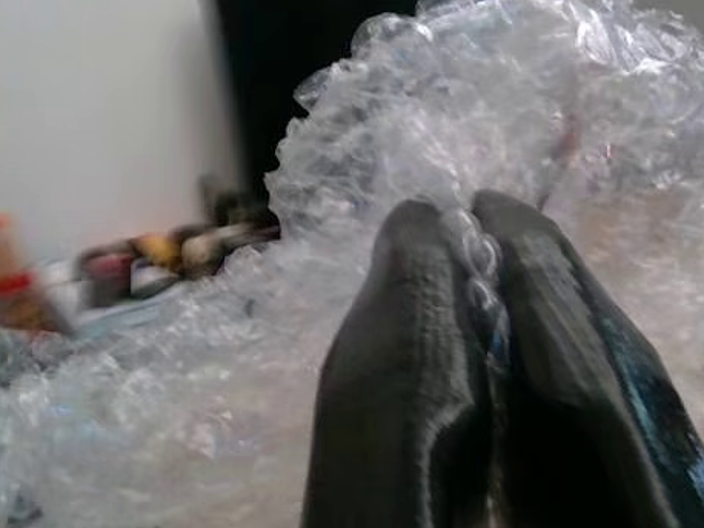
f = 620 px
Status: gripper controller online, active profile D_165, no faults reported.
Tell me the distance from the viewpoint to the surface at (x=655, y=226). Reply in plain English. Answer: The estimated depth of the surface at (x=655, y=226) from the camera is 116 mm.
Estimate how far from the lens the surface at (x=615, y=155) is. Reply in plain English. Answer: The distance from the camera to the surface at (x=615, y=155) comes out to 114 mm.
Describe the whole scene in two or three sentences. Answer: Two dark gripper fingers reach into a large, crumpled heap of clear bubble wrap that fills most of the view. Behind it on the left, a blurry group of colourful items sits near a pale wall, next to a tall black area.
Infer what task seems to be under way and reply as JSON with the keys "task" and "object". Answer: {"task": "handling or grasping packing material", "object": "clear bubble wrap"}
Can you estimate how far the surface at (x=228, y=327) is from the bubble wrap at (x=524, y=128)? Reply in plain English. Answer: The actual distance between the bubble wrap at (x=524, y=128) and the surface at (x=228, y=327) is close to 67 mm.
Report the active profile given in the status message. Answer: D_165
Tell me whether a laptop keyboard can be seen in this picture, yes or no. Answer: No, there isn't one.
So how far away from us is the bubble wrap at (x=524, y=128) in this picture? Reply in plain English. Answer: From the lens, the bubble wrap at (x=524, y=128) is about 111 mm away.
